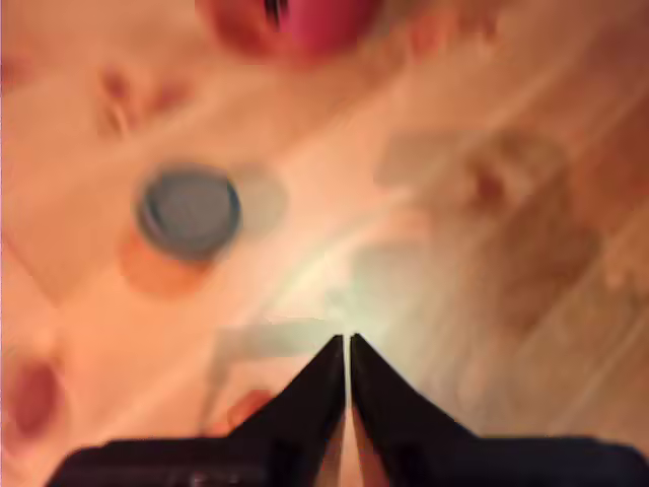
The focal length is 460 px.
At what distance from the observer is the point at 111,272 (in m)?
0.185

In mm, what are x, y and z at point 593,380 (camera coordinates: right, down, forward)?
(127, 64, 220)

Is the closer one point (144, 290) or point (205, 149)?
point (144, 290)

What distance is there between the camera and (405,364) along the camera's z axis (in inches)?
7.93

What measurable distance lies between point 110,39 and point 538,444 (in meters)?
0.236

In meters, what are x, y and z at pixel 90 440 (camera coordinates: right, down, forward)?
(-0.086, 0.070, 0.167)

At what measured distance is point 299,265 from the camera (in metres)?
0.204

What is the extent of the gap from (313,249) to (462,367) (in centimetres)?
8.6

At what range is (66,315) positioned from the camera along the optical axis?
177 millimetres

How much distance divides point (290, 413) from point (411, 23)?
0.239m

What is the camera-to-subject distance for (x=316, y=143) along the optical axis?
0.223 m

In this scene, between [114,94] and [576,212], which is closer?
[114,94]

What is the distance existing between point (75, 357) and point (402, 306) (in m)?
0.135

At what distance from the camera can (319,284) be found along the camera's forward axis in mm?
203

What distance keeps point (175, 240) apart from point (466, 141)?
157 mm

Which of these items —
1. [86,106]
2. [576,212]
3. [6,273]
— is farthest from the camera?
[576,212]

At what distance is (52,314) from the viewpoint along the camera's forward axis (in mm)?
176

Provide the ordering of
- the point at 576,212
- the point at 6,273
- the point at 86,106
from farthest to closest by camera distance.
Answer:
the point at 576,212 → the point at 86,106 → the point at 6,273

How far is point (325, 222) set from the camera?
21.3 cm

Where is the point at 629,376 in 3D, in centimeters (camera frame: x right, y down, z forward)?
(14.7, 6.3, 22.4)

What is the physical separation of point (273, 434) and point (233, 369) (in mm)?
113

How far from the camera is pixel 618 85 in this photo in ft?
0.925

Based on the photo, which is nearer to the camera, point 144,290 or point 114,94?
point 144,290
